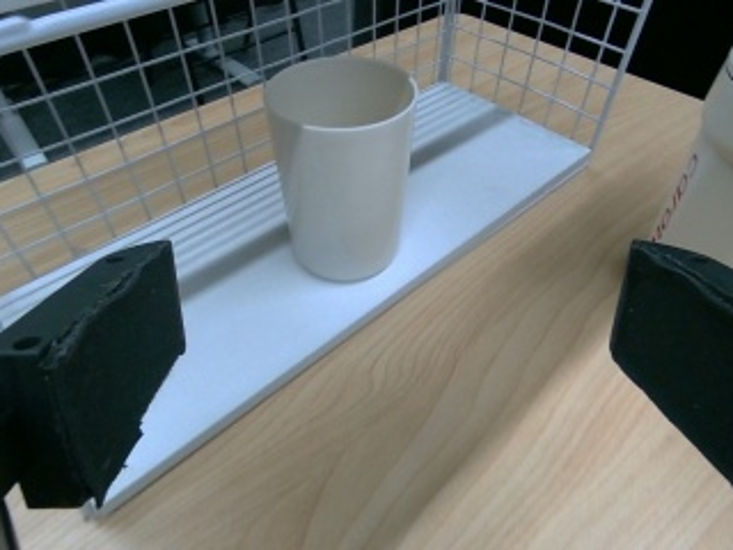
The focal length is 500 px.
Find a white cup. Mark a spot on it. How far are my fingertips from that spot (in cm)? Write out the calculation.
Where the fingertips would meet: at (406, 284), depth ≈ 11.2 cm
White cup: at (340, 99), depth ≈ 26.8 cm
Forward = object depth - fingertip depth = 26.8 - 11.2 = 15.6 cm
Right of the fingertips ≈ -2.2 cm
Down from the fingertips ≈ -9.7 cm
Straight-line distance = √(forward² + right² + down²) = √(15.6² + (-2.2)² + (-9.7)²) = 18.5 cm
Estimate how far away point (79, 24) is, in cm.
23.5
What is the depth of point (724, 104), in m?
0.21
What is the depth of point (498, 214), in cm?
33.0
